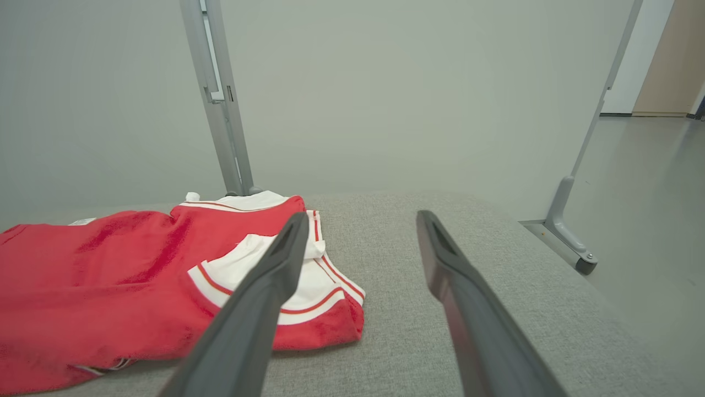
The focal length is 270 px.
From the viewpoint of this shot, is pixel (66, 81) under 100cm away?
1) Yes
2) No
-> 1
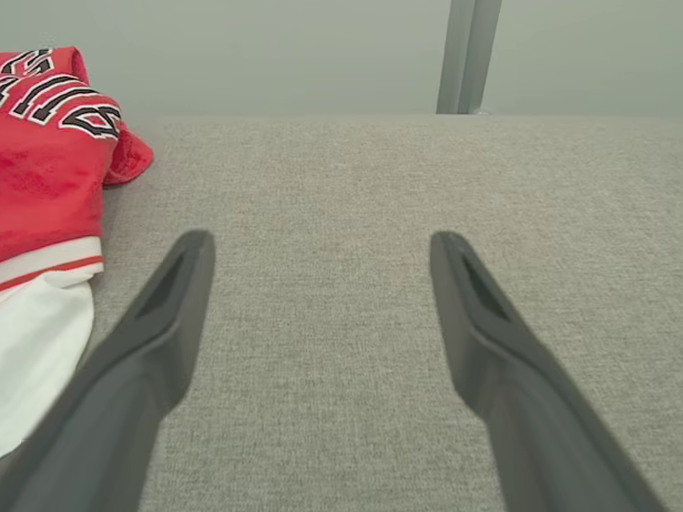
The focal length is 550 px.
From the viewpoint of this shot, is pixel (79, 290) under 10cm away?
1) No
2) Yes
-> 1
